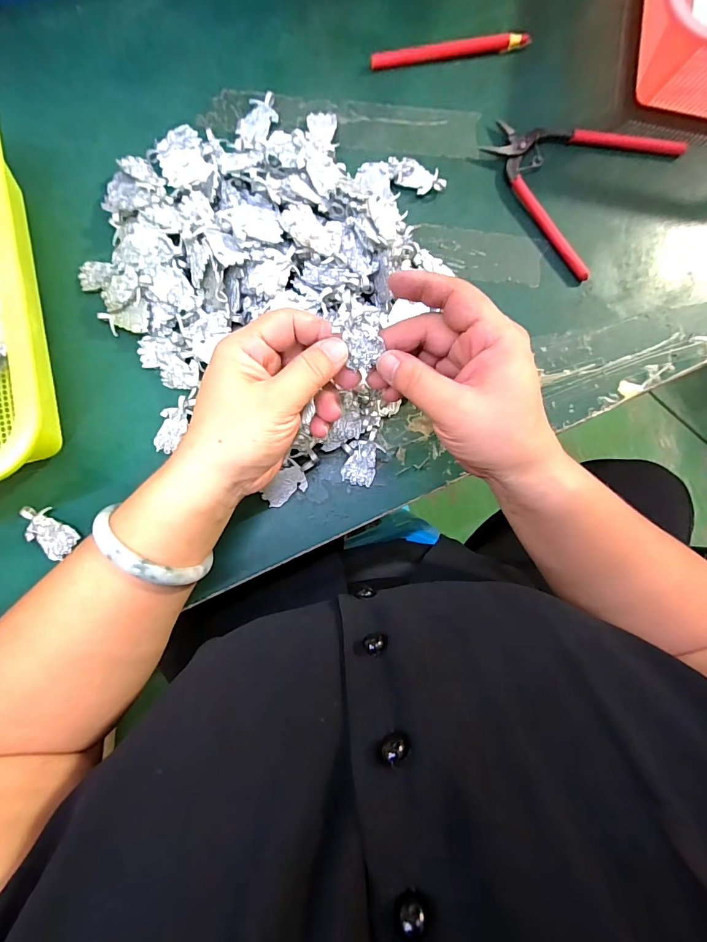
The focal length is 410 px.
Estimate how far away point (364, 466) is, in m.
0.297
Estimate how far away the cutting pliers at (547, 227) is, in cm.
34.1
